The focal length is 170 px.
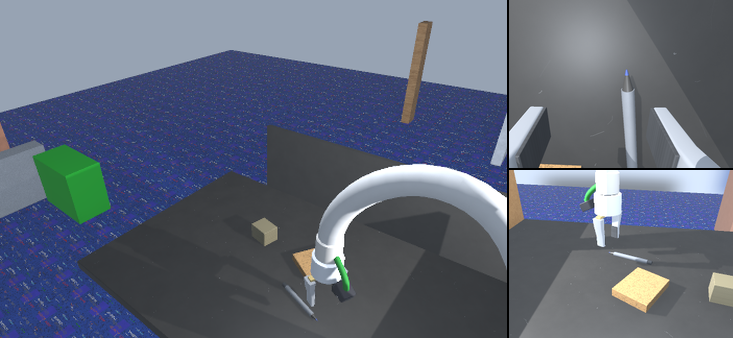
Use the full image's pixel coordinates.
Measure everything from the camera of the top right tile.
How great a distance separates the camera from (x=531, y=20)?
0.12 metres

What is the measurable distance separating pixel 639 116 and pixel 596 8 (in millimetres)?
108

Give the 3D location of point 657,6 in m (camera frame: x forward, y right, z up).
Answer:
(0.129, 0.027, 0.058)

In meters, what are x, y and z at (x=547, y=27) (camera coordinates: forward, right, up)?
(0.125, -0.057, 0.044)

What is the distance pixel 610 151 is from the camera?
0.615ft

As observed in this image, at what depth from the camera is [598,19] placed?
12.8 centimetres

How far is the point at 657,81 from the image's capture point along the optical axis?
0.16 metres

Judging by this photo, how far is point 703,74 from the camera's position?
15.8 centimetres

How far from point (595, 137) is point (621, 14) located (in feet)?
0.41

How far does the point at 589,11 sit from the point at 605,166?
0.561 ft

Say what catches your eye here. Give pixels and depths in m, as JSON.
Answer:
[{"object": "marker", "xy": [629, 126], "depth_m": 0.160}]

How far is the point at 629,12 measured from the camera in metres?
0.13

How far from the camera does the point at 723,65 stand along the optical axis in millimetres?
156

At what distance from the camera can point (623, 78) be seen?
0.15 metres

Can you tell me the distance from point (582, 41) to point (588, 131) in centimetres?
9.3
